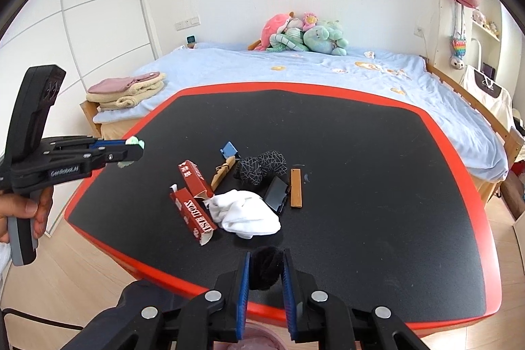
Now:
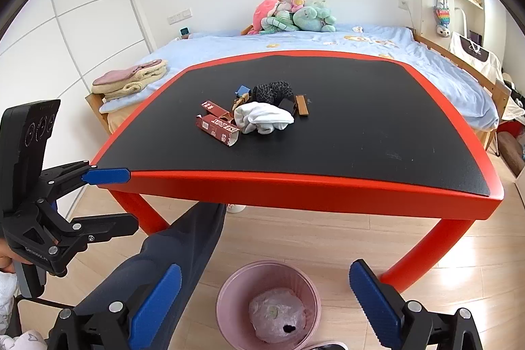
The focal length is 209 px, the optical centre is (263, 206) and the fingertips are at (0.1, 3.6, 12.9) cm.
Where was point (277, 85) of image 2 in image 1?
[267, 161]
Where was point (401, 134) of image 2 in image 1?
[407, 242]
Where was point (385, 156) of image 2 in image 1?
[382, 284]
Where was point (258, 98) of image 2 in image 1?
[242, 177]
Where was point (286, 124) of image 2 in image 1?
[269, 234]
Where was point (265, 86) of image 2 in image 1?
[252, 162]
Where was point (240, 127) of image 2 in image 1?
[216, 222]
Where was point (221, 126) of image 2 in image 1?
[194, 216]
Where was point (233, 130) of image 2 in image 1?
[206, 227]
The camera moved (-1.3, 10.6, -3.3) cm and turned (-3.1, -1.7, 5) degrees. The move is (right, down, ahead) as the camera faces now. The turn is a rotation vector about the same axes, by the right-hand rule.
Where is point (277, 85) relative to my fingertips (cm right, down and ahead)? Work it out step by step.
Match in image 1: (267, 161)
Lens distortion: too large to triangulate
Depth ≈ 26.0 cm
Right of the camera ≈ 1.9 cm
Down from the camera ≈ -17.0 cm
From the fingertips = (right, down, depth) - fingertips = (1.9, -17.0, 26.0) - (0.1, 3.6, 12.9) = (1.8, -20.6, 13.1) cm
Between the fingers? no
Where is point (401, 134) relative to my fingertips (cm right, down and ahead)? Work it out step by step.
Match in image 1: (407, 242)
Lens distortion: too large to triangulate
Depth ≈ 21.3 cm
Right of the camera ≈ 17.6 cm
Down from the camera ≈ -9.1 cm
From the fingertips = (right, down, depth) - fingertips = (17.6, -9.1, 21.3) - (0.1, 3.6, 12.9) = (17.5, -12.7, 8.4) cm
Between the fingers? no
